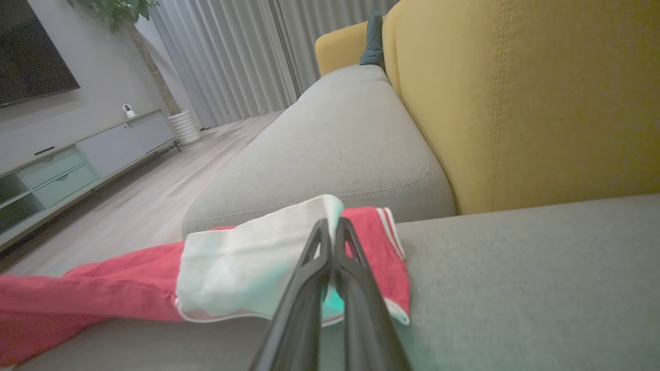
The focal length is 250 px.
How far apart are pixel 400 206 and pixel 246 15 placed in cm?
363.6

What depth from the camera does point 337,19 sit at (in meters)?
2.949

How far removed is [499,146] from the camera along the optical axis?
32.3cm

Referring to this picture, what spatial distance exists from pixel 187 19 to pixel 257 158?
368.1 centimetres

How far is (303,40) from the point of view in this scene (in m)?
3.095

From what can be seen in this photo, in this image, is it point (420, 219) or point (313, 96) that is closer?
point (420, 219)

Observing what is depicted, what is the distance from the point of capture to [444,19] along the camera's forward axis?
38.4 cm

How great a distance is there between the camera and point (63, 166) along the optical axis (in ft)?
5.776

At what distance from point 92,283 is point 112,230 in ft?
5.552

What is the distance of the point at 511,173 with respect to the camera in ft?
1.085

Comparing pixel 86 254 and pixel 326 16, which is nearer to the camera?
pixel 86 254

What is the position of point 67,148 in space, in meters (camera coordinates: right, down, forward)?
(-1.947, -0.427, 1.795)

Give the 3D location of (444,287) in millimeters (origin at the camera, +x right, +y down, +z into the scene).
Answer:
(87, 62, 191)

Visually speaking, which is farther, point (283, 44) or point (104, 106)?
point (283, 44)

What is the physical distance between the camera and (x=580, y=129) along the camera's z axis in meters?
0.278

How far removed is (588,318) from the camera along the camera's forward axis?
5.75 inches

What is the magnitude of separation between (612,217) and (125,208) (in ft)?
7.454
